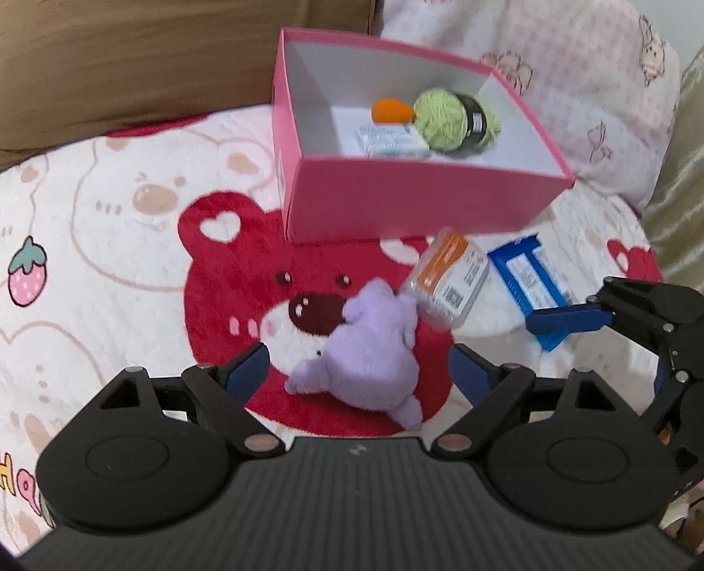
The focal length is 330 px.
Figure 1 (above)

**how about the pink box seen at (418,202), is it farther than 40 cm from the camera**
No

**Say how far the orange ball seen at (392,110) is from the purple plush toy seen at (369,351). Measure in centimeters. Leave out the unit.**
28.1

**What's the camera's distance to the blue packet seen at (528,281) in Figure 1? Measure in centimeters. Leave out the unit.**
31.3

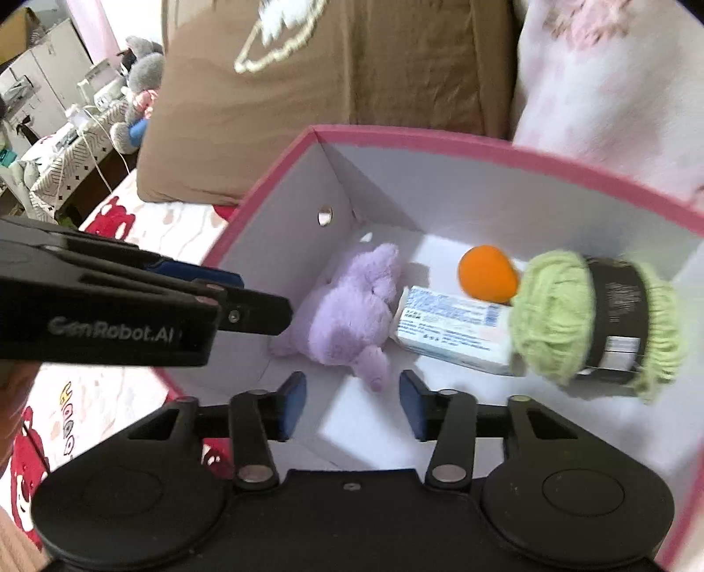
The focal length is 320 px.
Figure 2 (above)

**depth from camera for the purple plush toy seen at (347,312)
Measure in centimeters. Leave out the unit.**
22.1

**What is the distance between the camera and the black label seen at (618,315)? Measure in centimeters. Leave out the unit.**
12.7

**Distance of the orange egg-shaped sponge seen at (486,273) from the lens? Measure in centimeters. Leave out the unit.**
20.2

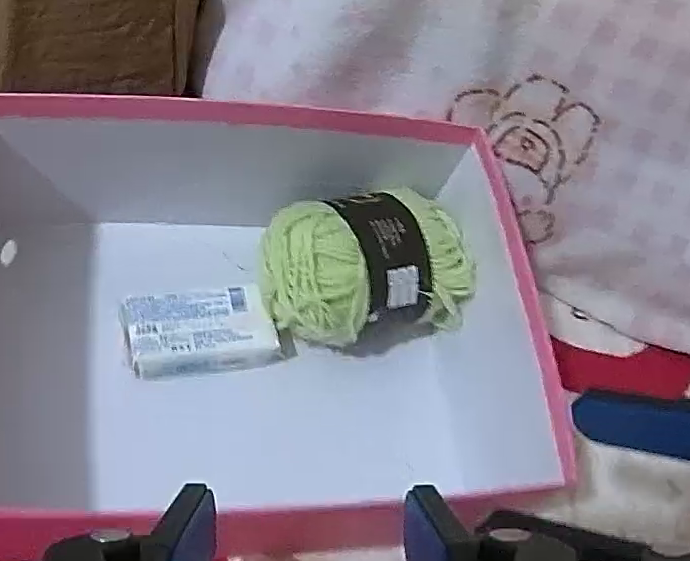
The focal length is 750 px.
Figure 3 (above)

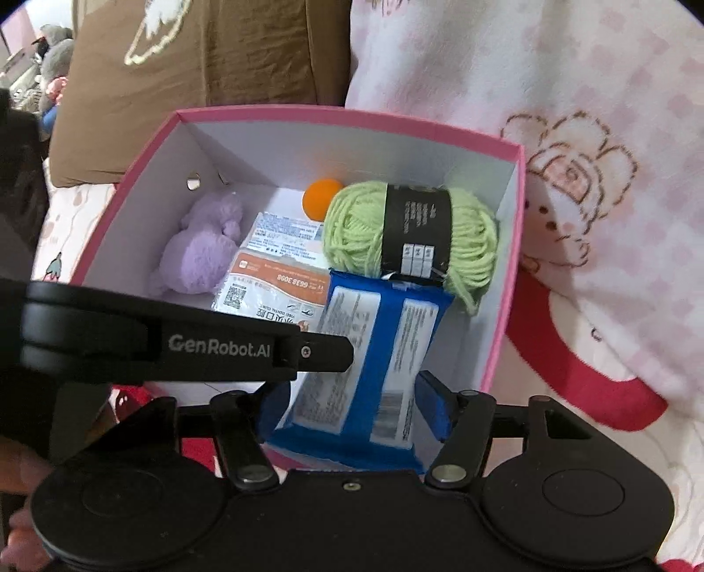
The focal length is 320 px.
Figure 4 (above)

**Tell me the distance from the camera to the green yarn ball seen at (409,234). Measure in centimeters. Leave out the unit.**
19.0

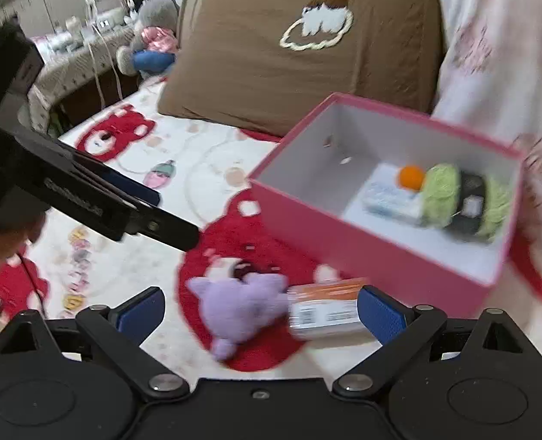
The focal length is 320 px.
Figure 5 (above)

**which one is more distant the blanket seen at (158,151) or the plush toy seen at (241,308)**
blanket

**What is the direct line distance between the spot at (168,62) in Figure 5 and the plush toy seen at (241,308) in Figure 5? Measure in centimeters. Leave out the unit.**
108.1

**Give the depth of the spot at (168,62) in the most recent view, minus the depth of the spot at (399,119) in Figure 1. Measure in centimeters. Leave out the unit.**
72.4

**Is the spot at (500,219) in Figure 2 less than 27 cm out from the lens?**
Yes

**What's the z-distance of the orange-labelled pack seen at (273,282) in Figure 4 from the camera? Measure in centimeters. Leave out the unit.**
23.0

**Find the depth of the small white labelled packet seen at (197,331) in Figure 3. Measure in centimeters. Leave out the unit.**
38.4

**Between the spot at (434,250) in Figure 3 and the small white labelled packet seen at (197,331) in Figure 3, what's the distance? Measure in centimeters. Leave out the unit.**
13.2

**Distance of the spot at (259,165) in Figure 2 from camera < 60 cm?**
Yes

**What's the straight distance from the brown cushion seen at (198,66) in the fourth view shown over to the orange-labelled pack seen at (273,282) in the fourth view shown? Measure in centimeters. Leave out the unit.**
20.7

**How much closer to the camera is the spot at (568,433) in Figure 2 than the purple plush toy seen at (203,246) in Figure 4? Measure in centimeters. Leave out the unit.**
18.4

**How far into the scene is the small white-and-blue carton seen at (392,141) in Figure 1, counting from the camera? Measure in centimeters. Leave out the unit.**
34.1

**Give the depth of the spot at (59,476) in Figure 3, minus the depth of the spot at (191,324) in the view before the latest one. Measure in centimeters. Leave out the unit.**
27.1

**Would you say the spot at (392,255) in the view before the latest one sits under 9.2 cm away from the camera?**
No

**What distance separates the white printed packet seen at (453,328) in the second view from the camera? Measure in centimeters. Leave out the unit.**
20.4

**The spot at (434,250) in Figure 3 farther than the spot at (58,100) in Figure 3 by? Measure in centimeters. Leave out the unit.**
6.9

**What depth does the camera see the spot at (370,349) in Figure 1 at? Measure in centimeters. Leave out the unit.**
21.7

